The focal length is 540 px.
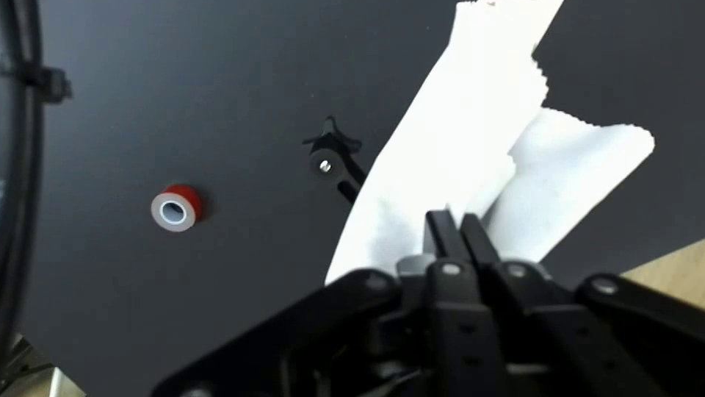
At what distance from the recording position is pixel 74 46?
0.573 m

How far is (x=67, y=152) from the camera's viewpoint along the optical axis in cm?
63.2

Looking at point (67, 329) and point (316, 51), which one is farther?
point (67, 329)

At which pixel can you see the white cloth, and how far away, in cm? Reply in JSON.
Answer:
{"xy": [465, 98], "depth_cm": 17.8}

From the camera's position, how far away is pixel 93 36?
0.566 meters

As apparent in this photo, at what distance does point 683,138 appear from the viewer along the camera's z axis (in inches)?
22.44

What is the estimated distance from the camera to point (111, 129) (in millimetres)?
614

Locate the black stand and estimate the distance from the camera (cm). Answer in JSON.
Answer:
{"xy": [329, 159], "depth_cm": 61.0}

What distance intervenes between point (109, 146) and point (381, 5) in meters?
0.349

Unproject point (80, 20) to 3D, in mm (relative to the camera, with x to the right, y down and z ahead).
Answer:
(-283, -185, 559)

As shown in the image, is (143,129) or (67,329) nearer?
(143,129)

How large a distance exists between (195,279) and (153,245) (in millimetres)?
69

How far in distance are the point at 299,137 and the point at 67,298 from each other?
1.339ft

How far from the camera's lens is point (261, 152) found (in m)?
0.612

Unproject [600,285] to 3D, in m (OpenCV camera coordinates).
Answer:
(0.056, 0.019, 0.121)

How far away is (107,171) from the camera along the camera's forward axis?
64.0 cm

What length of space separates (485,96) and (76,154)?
585mm

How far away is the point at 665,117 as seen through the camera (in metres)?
0.561

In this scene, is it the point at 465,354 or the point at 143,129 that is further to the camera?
the point at 143,129
